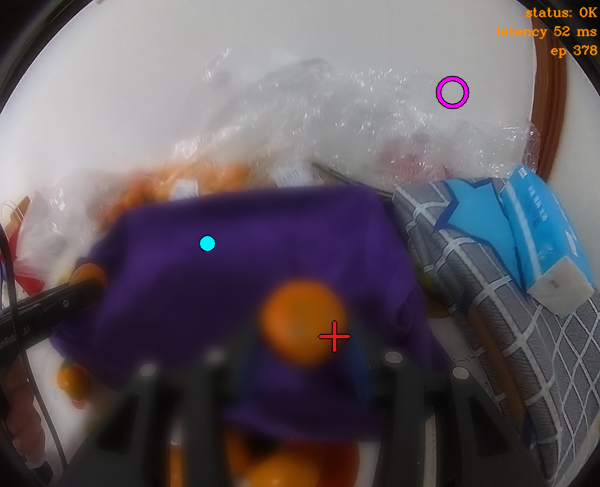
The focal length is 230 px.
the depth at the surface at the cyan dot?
23.2cm
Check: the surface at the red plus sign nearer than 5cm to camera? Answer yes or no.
No
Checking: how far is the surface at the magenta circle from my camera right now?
24.6cm
